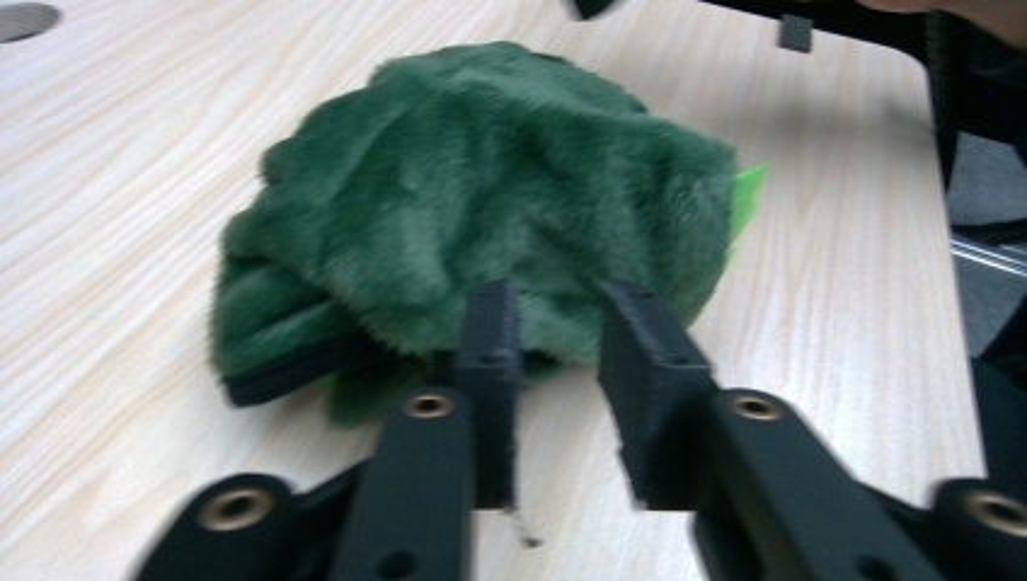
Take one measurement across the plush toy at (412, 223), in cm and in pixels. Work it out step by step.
Real size ≈ 14.7 cm
Endpoints: (222, 255), (734, 169)
Size in pixels = √((734 - 222)² + (255 - 169)²) = 519 px
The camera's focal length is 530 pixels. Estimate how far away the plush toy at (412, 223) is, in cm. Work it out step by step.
Distance = focal length × real size / size in pixels = 530 × 14.7 / 519 = 15.0 cm
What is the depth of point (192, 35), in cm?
31.2
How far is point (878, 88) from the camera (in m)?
0.319
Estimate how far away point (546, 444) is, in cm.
17.2
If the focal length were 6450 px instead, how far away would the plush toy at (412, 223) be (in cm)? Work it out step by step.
Distance = focal length × real size / size in pixels = 6450 × 14.7 / 519 = 182.7 cm
